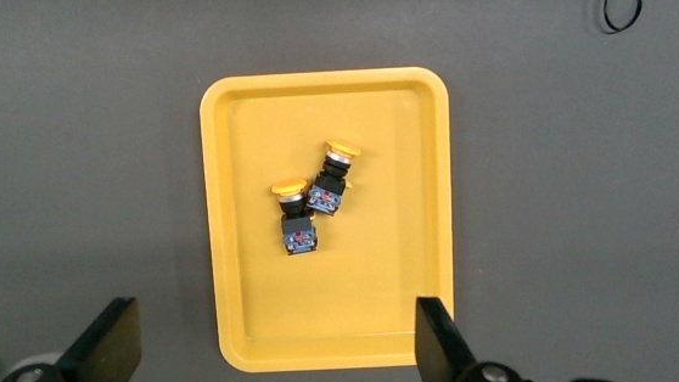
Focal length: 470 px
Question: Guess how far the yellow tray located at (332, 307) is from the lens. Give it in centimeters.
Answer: 56 cm from the camera.

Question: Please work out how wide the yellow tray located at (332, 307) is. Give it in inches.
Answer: 10 in wide.

